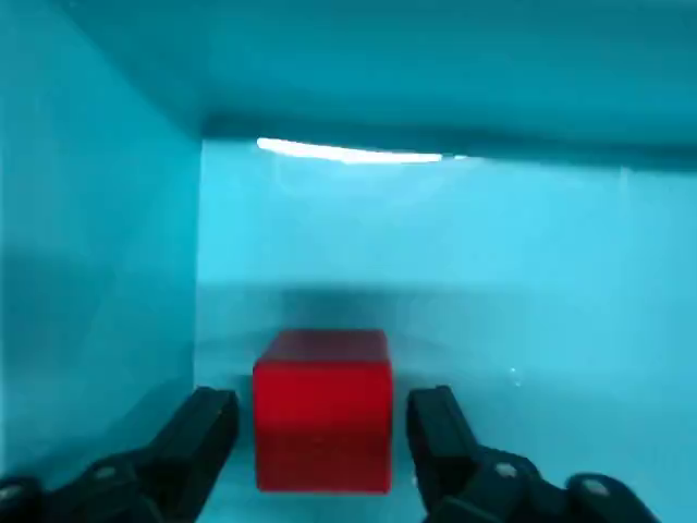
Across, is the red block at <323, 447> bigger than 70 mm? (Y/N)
N

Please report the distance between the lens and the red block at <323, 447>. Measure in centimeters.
around 14.8 cm

